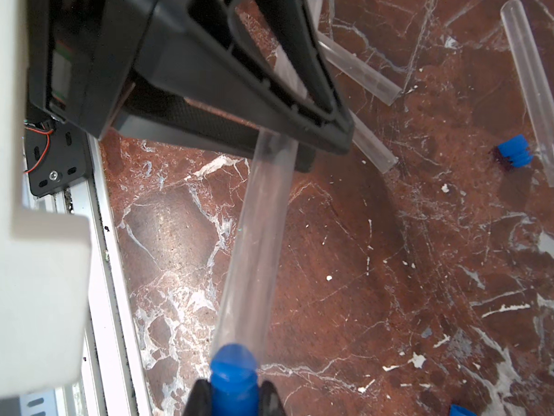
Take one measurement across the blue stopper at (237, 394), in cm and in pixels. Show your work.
Real span ≈ 1.3 cm
Edge pixels: (212, 396), (258, 394)
Span in the image = √((258 − 212)² + (396 − 394)²) = 46 px
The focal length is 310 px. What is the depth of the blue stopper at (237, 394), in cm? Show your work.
Distance from the camera = focal length × real span ÷ span in the image = 310 × 1.3 ÷ 46 = 8.8 cm
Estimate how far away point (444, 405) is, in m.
0.225
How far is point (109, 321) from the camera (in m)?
0.295
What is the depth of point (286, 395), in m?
0.249
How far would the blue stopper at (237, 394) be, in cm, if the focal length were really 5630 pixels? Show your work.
Distance from the camera = focal length × real span ÷ span in the image = 5630 × 1.3 ÷ 46 = 159.1 cm
